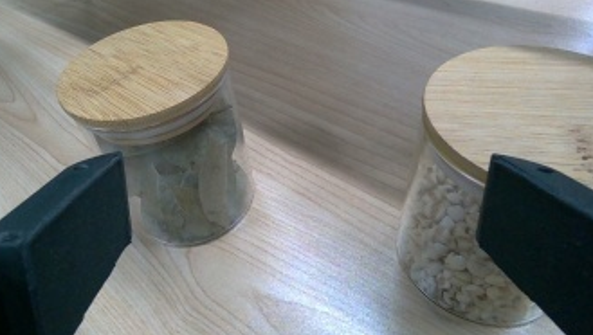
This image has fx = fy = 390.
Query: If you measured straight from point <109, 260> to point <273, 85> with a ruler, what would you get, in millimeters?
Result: roughly 204 mm
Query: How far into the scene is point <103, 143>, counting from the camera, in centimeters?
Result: roughly 13.9 cm
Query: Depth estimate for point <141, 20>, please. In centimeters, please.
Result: roughly 35.4 cm
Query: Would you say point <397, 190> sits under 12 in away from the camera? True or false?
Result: true
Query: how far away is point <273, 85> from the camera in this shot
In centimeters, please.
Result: roughly 27.0 cm
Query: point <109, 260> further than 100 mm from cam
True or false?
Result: false
